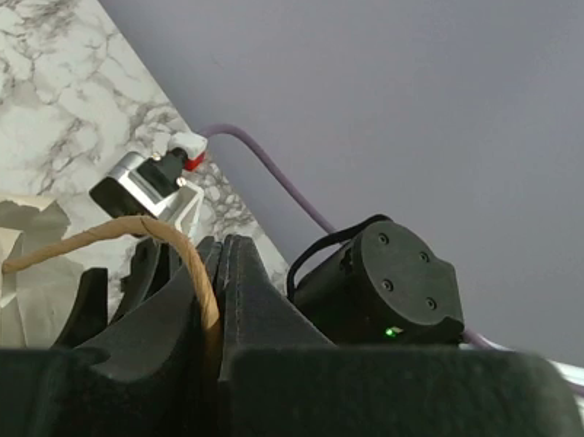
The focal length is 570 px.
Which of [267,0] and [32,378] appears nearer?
[32,378]

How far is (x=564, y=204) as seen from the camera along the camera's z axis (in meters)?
0.747

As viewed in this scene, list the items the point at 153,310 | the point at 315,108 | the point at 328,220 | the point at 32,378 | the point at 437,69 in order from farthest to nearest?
1. the point at 328,220
2. the point at 315,108
3. the point at 437,69
4. the point at 153,310
5. the point at 32,378

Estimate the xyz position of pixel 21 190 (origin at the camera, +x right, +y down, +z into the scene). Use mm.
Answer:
(-276, -29, 562)

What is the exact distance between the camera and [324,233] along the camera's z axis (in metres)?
0.886

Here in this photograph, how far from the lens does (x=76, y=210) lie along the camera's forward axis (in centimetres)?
60.6

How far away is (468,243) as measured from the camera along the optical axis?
0.817 m

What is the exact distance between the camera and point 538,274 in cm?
80.5

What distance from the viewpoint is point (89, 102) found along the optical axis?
2.232 ft

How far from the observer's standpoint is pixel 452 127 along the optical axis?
0.744 metres

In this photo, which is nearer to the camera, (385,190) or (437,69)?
(437,69)

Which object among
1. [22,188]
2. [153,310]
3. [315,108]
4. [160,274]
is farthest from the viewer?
[315,108]

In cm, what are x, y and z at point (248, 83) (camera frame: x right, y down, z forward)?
(-6.3, -19.3, 80.4)

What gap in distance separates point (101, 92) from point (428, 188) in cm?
45.5

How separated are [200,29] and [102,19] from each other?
13.6 cm

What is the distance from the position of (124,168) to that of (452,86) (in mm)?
524

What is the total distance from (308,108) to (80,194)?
0.336 metres

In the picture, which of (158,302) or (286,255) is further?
(286,255)

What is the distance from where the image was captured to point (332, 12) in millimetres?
721

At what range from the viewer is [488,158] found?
0.749 meters

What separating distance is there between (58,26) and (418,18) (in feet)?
1.477

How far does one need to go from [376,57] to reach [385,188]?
186 mm

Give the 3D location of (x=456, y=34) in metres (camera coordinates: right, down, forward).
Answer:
(0.198, -0.223, 0.689)
